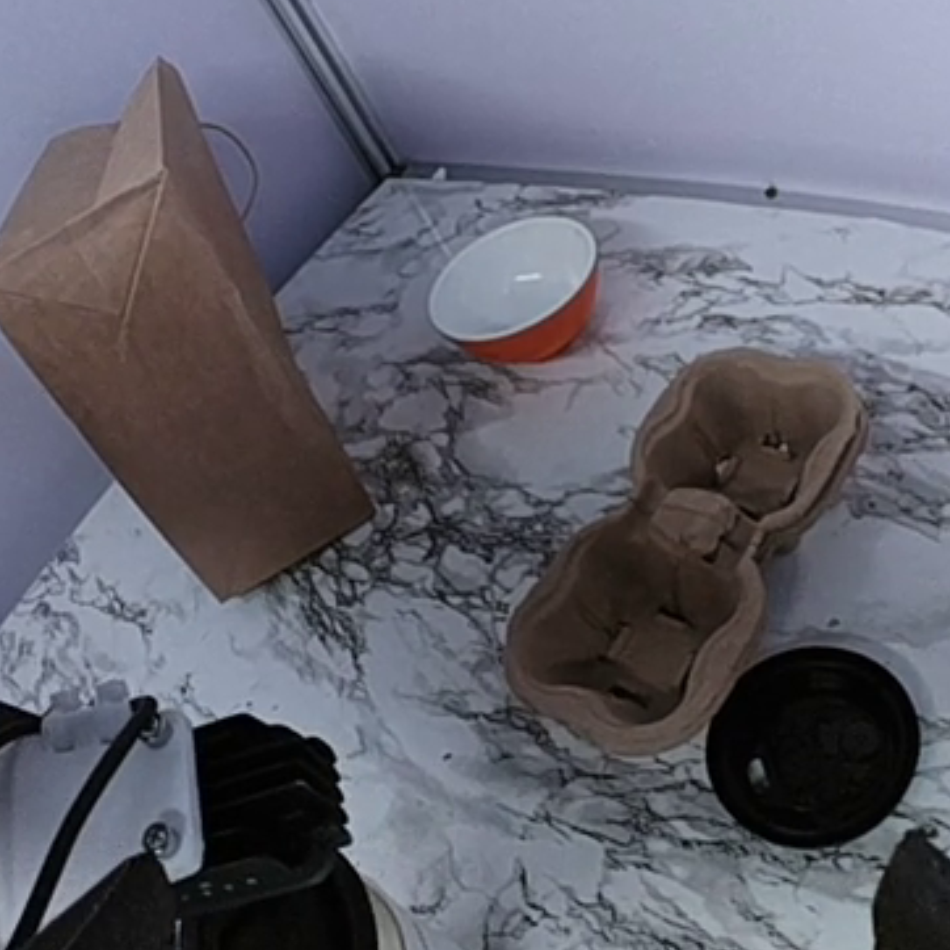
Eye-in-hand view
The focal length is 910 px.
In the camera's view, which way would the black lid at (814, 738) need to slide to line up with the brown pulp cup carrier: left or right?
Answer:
left
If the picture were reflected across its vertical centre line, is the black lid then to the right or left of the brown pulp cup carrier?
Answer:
left
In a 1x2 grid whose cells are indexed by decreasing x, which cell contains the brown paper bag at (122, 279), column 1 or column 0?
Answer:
column 1
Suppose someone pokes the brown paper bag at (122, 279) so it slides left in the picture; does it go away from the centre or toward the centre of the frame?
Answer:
away from the centre
